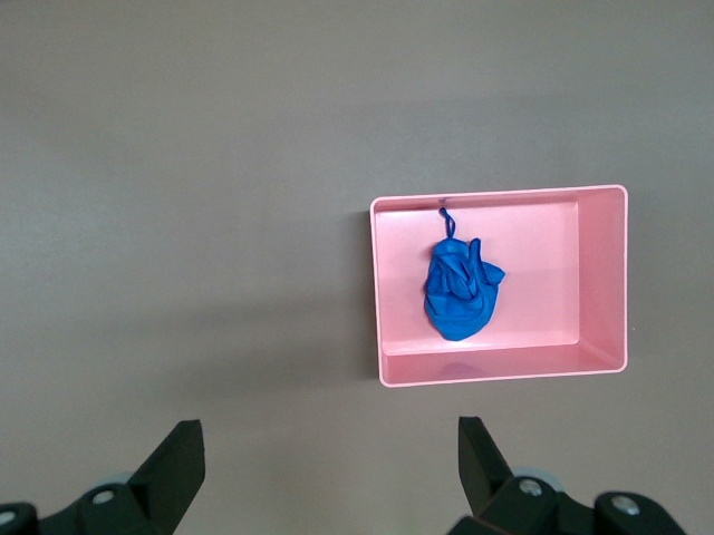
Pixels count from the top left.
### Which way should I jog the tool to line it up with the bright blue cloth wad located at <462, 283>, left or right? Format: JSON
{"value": "right"}

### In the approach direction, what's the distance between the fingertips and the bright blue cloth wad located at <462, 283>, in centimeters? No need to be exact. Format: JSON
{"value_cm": 42}

